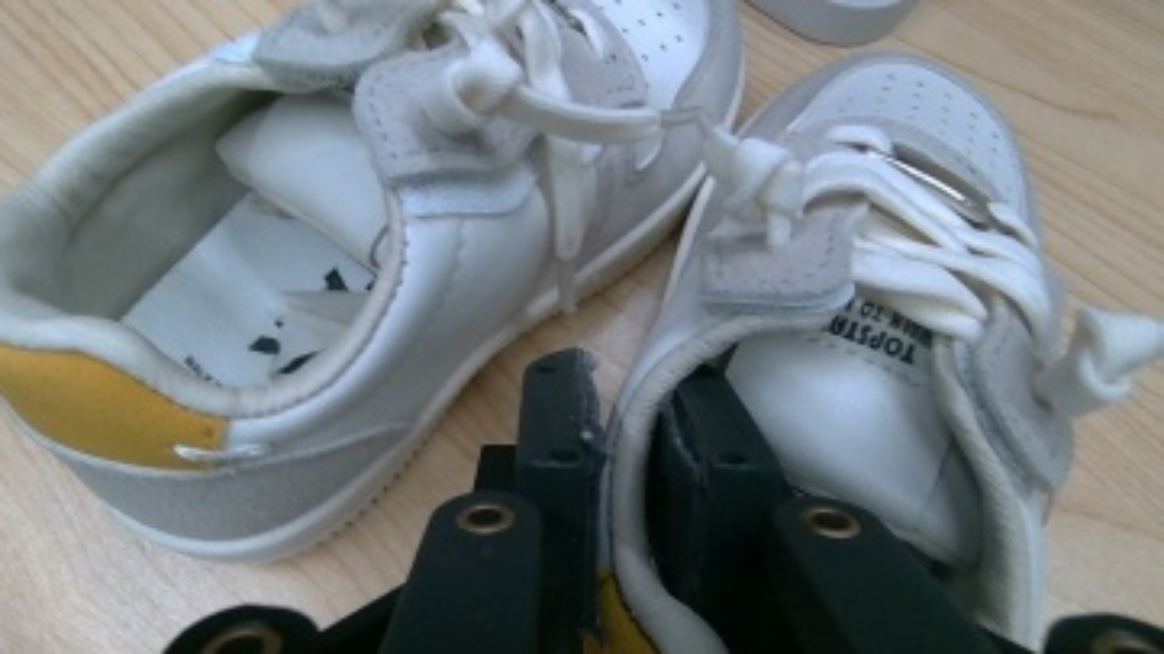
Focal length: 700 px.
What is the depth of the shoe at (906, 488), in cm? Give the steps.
Actual size: about 6.0 cm
Opposite edges: (652, 331), (1044, 574)
Apparent size = sqrt((1044 - 652)^2 + (574 - 331)^2) = 461 px
Distance from the camera = focal length * actual size / apparent size = 700 * 6.0 / 461 = 9.1 cm
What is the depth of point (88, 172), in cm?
10.3
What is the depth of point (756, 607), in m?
0.080
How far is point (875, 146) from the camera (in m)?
0.114
